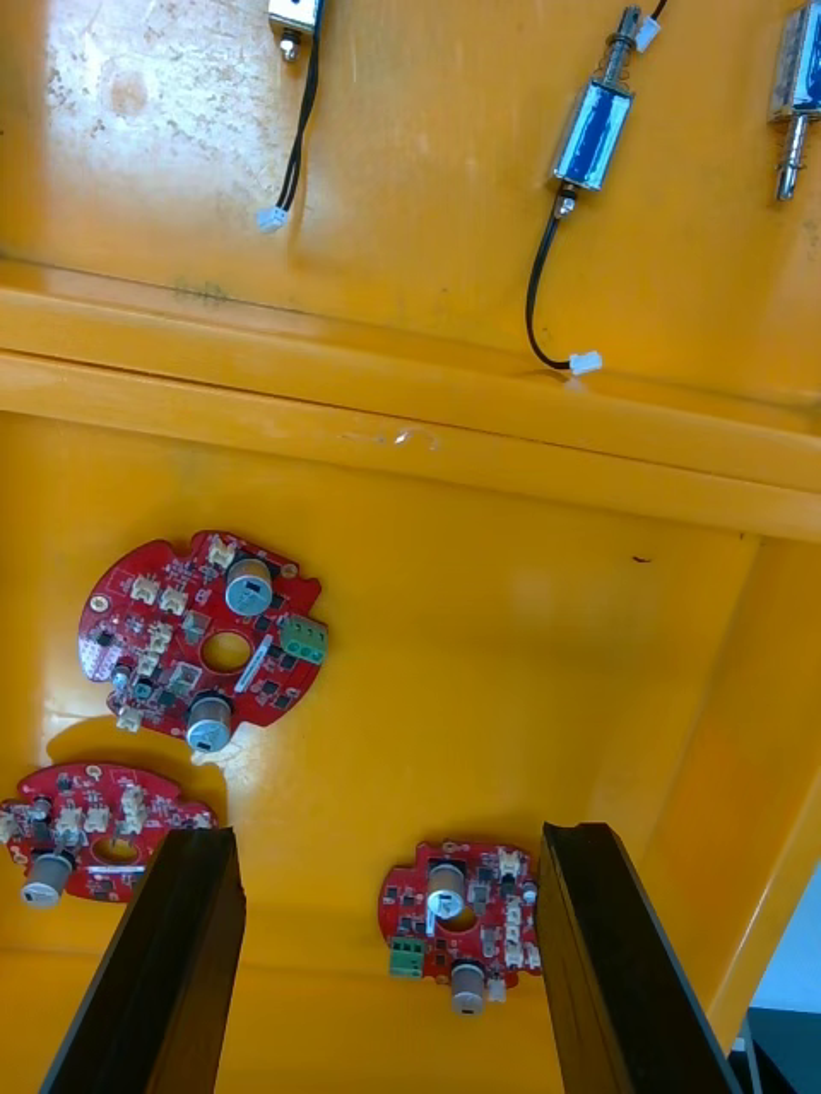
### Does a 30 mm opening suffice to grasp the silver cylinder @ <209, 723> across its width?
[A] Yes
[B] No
A

